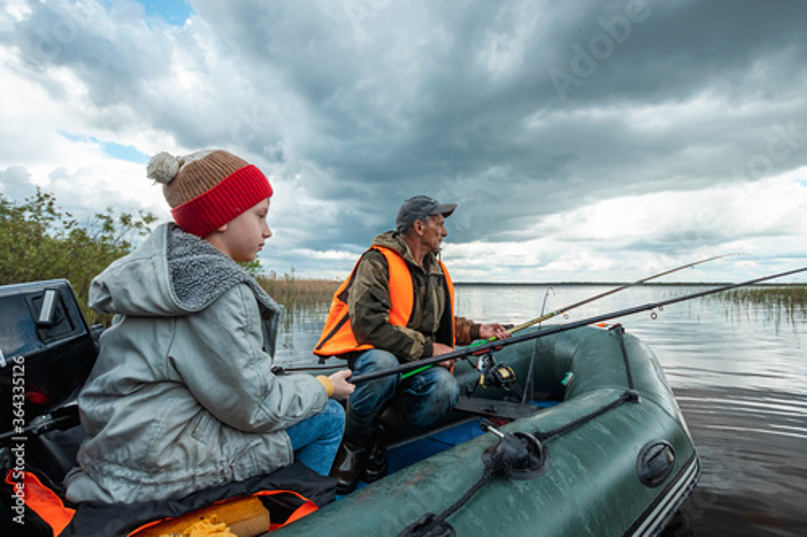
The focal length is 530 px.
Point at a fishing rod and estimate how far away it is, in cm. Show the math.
Position in the image: (578, 305)
Endpoints: (404, 376), (733, 253)
Apparent span = sqrt((733 - 404)^2 + (376 - 253)^2) = 351 px
Real span ≈ 177.9 cm
Depth = focal length * real span / apparent span = 530 * 177.9 / 351 = 268.6 cm
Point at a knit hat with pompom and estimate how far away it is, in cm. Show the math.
Position in the image: (207, 187)
Endpoints: (147, 174), (270, 194)
Apparent span = sqrt((270 - 147)^2 + (194 - 174)^2) = 125 px
Real span ≈ 28.6 cm
Depth = focal length * real span / apparent span = 530 * 28.6 / 125 = 121.3 cm
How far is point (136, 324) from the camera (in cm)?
105.4
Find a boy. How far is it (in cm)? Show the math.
Position in the image: (197, 353)
Endpoints: (184, 495), (213, 150)
Apparent span = sqrt((213 - 184)^2 + (495 - 150)^2) = 346 px
Real span ≈ 68.9 cm
Depth = focal length * real span / apparent span = 530 * 68.9 / 346 = 105.5 cm
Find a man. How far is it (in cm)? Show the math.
Position in the image: (396, 334)
Endpoints: (347, 492), (425, 195)
Apparent span = sqrt((425 - 347)^2 + (492 - 195)^2) = 307 px
Real span ≈ 114.5 cm
Depth = focal length * real span / apparent span = 530 * 114.5 / 307 = 197.7 cm
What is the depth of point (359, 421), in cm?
186.8
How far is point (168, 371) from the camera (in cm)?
103.1
